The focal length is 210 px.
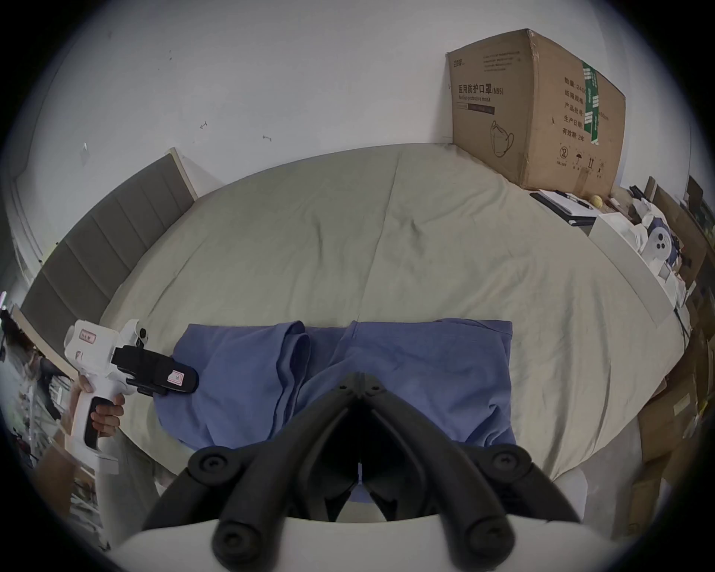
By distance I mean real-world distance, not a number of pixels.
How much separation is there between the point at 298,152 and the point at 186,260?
2.588 ft

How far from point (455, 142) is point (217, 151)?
1.256 metres

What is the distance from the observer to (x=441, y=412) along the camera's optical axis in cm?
13.5

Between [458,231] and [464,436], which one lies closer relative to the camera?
[464,436]

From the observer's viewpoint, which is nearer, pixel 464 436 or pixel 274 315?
pixel 464 436

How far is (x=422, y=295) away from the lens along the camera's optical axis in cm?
25.8

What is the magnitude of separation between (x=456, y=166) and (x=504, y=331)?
0.604 meters

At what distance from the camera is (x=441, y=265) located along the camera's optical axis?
0.938 feet

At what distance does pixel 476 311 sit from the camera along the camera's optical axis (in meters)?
0.229

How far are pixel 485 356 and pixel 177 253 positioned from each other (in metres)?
0.769

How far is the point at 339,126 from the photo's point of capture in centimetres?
82.5

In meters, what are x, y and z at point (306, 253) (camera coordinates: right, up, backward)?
(-0.086, 0.057, -0.352)

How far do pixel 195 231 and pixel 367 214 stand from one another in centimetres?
59.0

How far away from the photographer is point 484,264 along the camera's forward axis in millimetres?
276

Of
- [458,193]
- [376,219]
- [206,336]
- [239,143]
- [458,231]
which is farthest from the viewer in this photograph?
[239,143]

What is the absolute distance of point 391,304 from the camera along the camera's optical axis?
0.836 feet

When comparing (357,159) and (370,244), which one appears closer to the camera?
(370,244)

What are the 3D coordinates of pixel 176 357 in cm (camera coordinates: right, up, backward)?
(-27.1, -10.7, -23.1)

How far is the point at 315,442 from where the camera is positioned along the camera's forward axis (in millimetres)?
53

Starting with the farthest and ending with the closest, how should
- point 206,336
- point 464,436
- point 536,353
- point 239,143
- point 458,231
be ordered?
point 239,143 → point 458,231 → point 206,336 → point 536,353 → point 464,436

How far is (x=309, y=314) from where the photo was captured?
26.3 centimetres

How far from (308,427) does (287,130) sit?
45.75 inches

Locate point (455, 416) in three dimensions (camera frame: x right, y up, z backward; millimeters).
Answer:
(74, -98, -129)
